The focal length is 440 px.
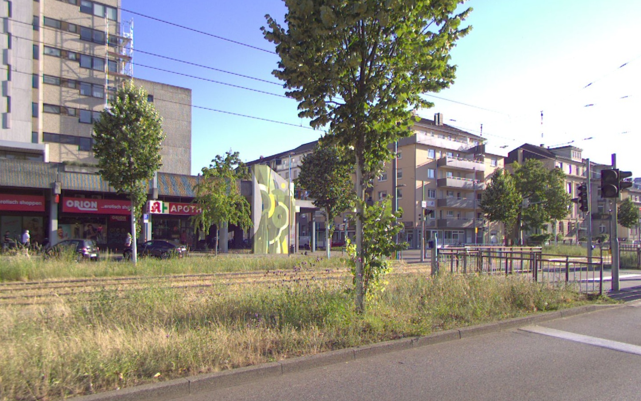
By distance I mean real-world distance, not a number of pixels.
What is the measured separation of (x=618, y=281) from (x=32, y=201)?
114 ft

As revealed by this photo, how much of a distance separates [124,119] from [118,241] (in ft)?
85.6

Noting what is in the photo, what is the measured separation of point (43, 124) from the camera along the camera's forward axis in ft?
135

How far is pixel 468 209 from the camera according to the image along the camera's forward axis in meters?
67.4

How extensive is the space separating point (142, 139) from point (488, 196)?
26.1 meters

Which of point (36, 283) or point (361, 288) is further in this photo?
point (36, 283)

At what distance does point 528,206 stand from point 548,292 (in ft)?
211

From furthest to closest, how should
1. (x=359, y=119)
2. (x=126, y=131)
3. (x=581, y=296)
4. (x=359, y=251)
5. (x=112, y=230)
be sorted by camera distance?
(x=112, y=230) → (x=126, y=131) → (x=581, y=296) → (x=359, y=251) → (x=359, y=119)

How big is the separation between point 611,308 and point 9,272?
600 inches

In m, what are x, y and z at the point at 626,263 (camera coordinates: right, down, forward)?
(13.54, 2.74, 20.52)

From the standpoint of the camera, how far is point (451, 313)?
7386 millimetres

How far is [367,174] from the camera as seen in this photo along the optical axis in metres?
7.40

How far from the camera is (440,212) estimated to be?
64838mm

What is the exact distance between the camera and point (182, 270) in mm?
15155

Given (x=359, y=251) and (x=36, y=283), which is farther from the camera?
(x=36, y=283)

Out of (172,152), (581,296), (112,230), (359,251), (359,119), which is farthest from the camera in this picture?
(172,152)

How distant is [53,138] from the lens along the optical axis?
4180 centimetres

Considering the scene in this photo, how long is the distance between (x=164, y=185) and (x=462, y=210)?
155 ft

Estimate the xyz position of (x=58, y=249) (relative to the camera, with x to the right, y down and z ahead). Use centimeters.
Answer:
(-936, 164, 1478)

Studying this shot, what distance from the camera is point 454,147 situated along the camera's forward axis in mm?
67606

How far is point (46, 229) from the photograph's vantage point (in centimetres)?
3643

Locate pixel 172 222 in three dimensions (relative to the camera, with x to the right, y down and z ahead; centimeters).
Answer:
(-1494, 214, 4293)

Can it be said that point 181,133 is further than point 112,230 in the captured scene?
Yes
